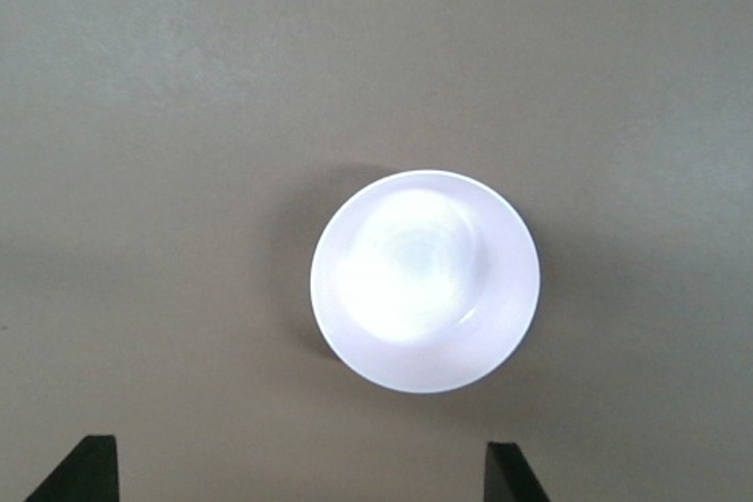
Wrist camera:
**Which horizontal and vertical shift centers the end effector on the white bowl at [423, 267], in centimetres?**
5.8 cm to the right / 2.9 cm up

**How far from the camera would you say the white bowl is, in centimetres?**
36.4 cm

